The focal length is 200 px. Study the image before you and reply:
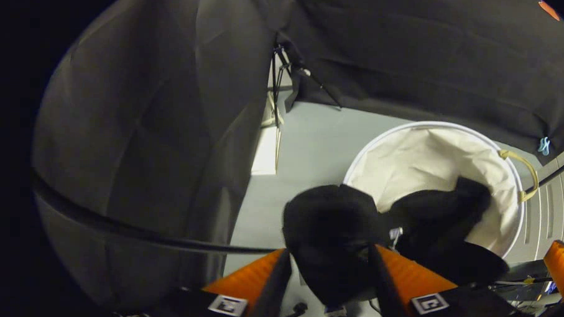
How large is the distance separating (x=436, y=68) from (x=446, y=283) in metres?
0.869

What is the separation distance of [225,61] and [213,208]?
0.634 m

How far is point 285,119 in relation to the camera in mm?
945

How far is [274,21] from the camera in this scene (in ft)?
1.955

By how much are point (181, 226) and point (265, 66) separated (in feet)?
2.524

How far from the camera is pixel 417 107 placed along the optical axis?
79.4cm

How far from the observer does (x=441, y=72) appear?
0.548 metres

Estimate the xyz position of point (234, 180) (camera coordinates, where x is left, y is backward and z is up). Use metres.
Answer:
(0.210, -0.839, -0.105)

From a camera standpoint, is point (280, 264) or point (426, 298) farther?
point (280, 264)

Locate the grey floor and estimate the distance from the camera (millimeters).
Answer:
[315,143], 880 millimeters

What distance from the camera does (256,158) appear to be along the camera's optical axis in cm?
89.5

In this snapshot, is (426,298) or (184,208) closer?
(426,298)

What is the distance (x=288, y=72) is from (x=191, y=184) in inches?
25.94

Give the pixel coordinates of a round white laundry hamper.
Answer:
(512,200)

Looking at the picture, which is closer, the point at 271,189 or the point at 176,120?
the point at 176,120

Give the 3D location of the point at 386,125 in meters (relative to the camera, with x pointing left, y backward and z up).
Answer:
(-0.516, -0.887, 0.194)

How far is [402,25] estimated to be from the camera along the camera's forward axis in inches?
17.25

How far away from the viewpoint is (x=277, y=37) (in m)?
0.665

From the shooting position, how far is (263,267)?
125 mm
